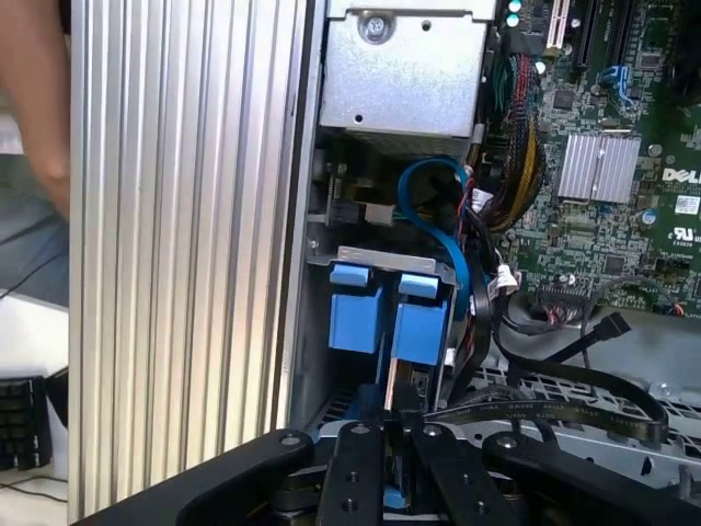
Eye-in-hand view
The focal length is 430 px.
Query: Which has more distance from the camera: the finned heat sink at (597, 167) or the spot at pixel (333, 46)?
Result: the finned heat sink at (597, 167)
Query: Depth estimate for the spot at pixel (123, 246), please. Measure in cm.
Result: 40.8 centimetres
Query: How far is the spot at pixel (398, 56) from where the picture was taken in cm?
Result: 17.1 centimetres
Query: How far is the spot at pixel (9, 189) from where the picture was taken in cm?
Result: 61.9 centimetres
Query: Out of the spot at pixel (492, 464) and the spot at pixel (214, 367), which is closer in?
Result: the spot at pixel (492, 464)
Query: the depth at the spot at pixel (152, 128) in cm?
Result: 38.3 centimetres
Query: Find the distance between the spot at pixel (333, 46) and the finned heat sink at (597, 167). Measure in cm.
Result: 19.9 centimetres
